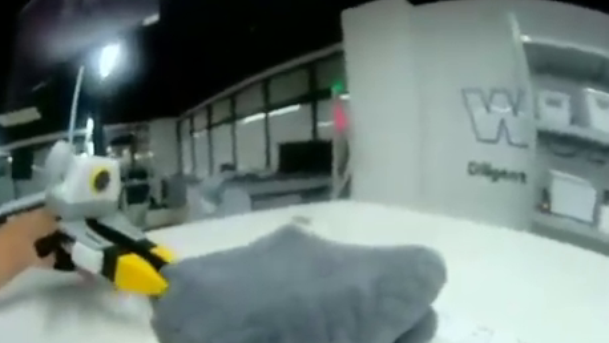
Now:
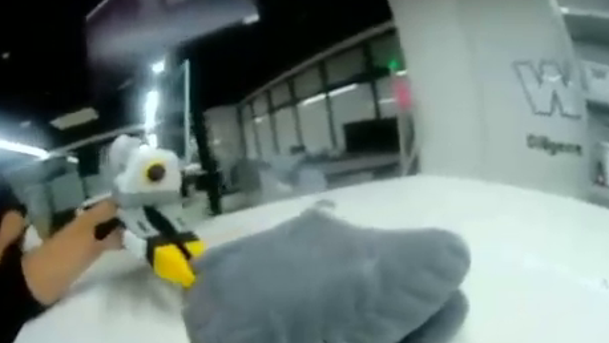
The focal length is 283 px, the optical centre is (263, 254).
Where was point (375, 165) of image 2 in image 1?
[304, 187]
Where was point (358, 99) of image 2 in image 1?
[297, 119]
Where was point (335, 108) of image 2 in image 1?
[273, 127]
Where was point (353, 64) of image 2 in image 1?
[297, 84]
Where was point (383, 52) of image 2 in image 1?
[327, 75]
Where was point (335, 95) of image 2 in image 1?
[276, 114]
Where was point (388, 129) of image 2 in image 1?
[323, 152]
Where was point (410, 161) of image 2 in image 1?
[342, 185]
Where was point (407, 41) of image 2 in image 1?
[353, 65]
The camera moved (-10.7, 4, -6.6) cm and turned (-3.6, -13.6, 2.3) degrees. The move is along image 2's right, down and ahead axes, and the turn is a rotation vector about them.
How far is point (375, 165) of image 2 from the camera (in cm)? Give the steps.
Match in image 1: (304, 187)
Lens distortion: too large to triangulate
Depth ≈ 236.6 cm
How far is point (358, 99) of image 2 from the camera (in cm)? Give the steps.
Match in image 1: (297, 119)
Lens distortion: too large to triangulate
Depth ≈ 352.7 cm
